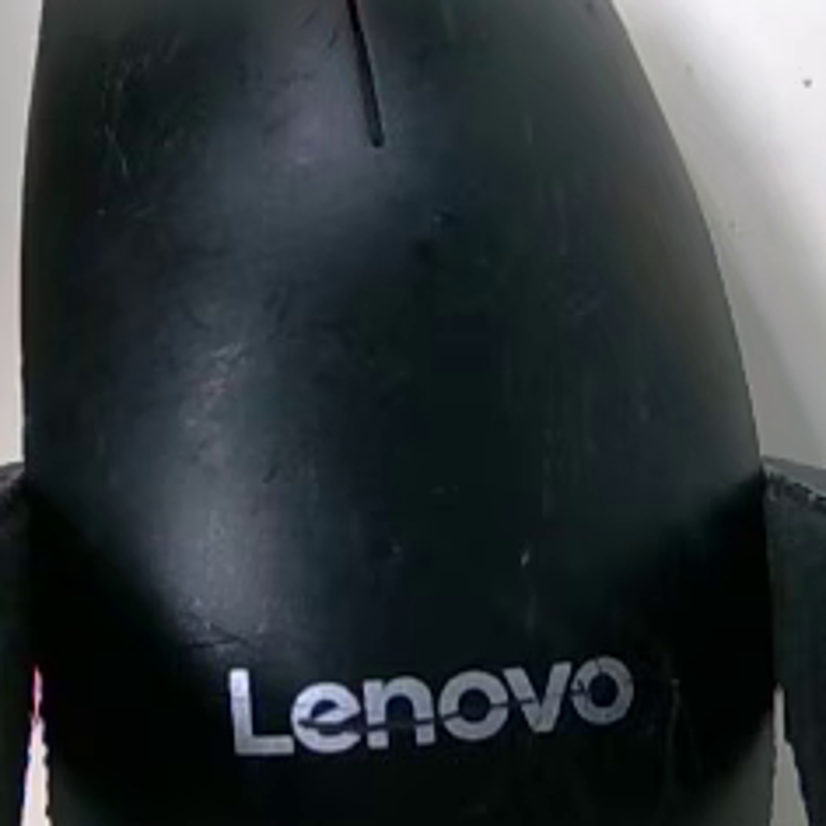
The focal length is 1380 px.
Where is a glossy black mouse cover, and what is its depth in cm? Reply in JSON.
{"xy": [397, 460], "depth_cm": 8.7}
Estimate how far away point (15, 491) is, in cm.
9.4
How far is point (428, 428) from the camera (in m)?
0.088
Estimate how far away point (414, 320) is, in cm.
9.2
